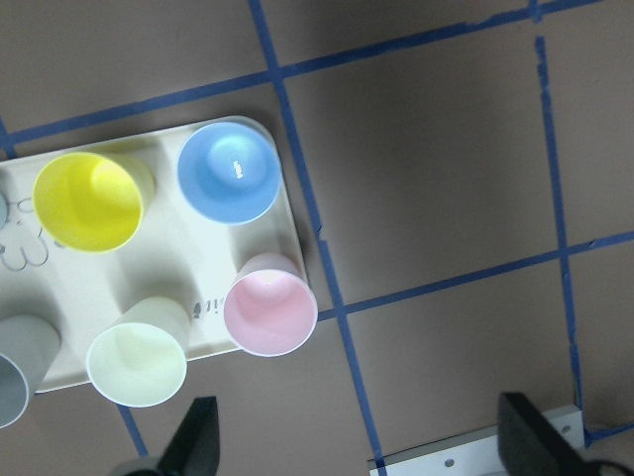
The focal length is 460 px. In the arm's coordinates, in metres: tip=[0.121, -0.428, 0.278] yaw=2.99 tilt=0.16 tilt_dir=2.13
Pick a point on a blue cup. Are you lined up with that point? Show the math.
Blue cup: at (230, 171)
Spot straight below the gripper: (302, 229)
Offset right in the picture ≈ -0.061 m
Offset up in the picture ≈ 0.061 m
Picture right, in the arm's axes = (cos(yaw), sin(yaw)) = (cos(2.99), sin(2.99)) = (-0.989, 0.151)
Picture up, in the arm's axes = (-sin(yaw), cos(yaw)) = (-0.151, -0.989)
Move = offset right × picture right + offset up × picture up = -0.061 × (-0.989, 0.151) + 0.061 × (-0.151, -0.989) = (0.051, -0.070) m
Target = tip + move = (0.121, -0.428) + (0.051, -0.070) = (0.172, -0.498) m
Distance to move = √(0.051² + (-0.070)²) = 0.087 m
Lined up (within 0.02 m)? 0.087 ≥ 0.02, so no
